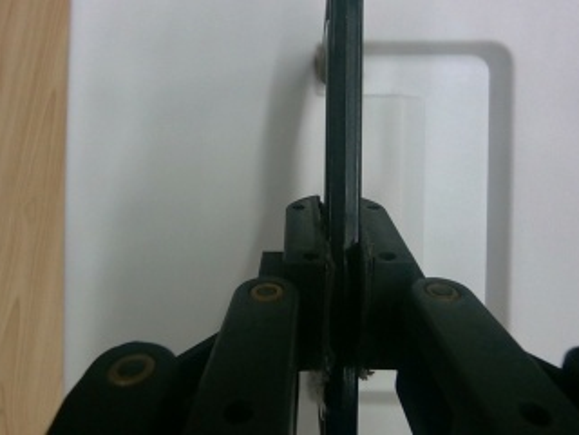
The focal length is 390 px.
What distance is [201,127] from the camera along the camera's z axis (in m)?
0.175

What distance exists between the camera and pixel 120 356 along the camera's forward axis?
62 mm

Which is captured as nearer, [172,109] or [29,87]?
[172,109]

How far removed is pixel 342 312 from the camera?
0.086m

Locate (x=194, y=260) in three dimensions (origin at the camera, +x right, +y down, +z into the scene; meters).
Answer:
(-0.043, 0.019, 0.178)

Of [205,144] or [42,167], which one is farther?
[42,167]

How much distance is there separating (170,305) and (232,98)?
0.097 meters

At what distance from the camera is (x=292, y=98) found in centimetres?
17.4

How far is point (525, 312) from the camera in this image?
7.15 inches

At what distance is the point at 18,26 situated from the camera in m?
0.339

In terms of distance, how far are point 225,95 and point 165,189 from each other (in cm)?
5.0

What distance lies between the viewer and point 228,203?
177mm

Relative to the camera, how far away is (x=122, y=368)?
6.0 cm

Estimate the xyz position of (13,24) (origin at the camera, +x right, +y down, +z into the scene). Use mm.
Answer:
(-238, -166, 339)

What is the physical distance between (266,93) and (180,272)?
89 mm

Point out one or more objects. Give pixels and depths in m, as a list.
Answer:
- white lid (185, 182): 0.176 m
- handle (342, 118): 0.087 m

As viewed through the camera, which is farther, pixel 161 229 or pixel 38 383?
pixel 38 383

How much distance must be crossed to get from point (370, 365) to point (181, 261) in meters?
0.117
